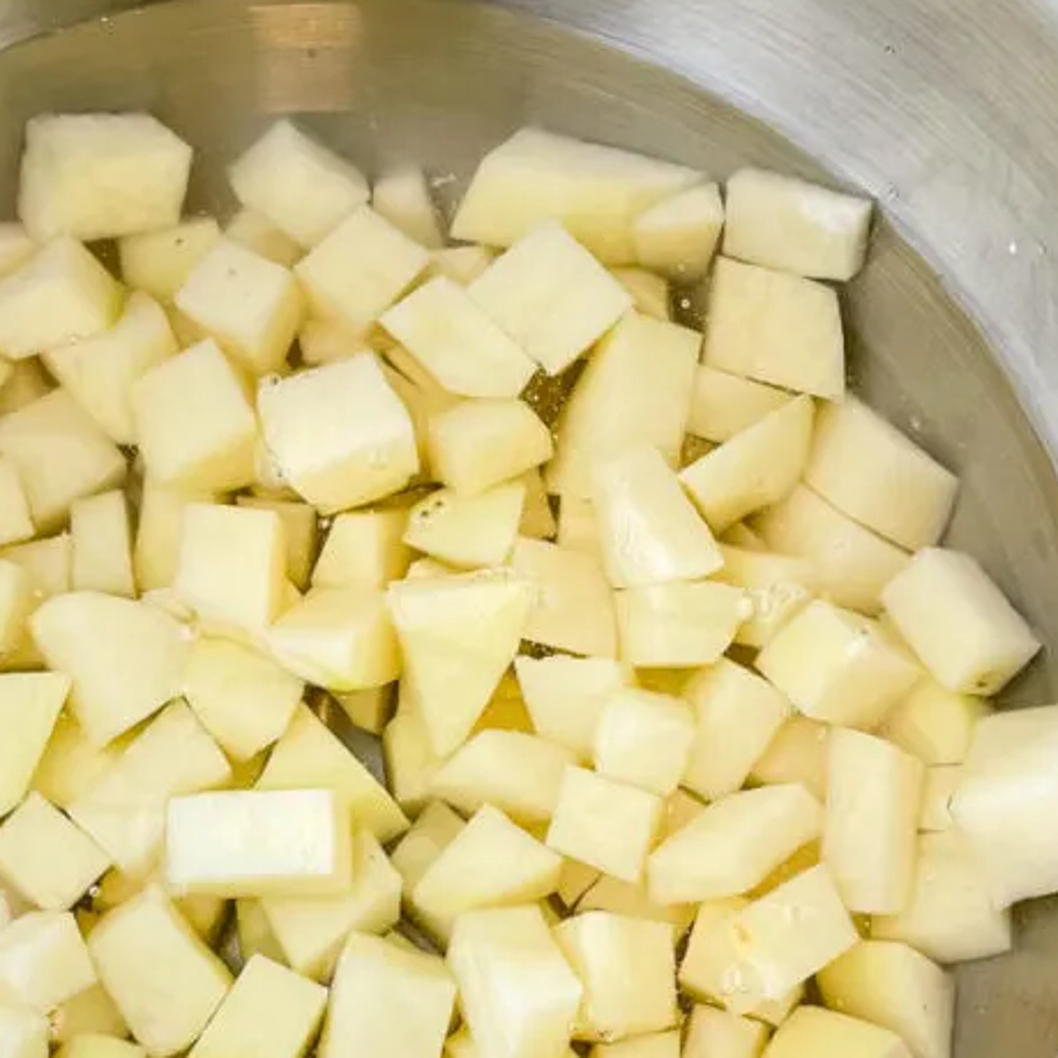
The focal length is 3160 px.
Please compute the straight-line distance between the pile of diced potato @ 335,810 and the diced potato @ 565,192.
90 mm
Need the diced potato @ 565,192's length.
31 mm
